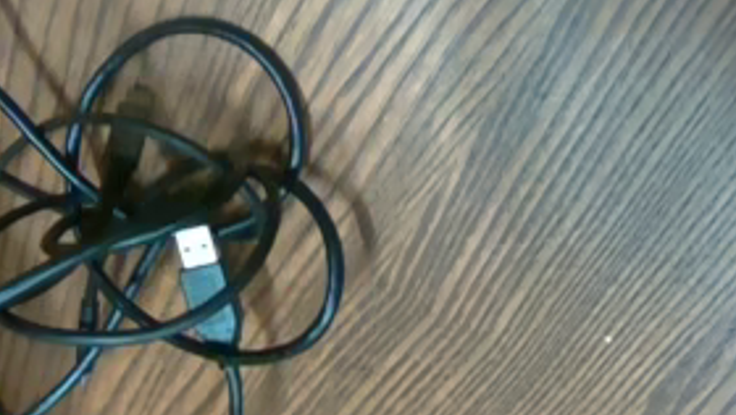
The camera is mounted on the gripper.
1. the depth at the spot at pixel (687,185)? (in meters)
It's roughly 0.239 m from the lens.
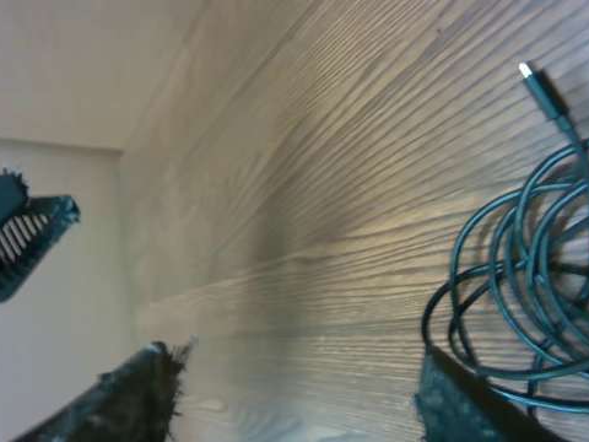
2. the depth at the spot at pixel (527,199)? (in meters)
It's roughly 0.203 m from the lens.
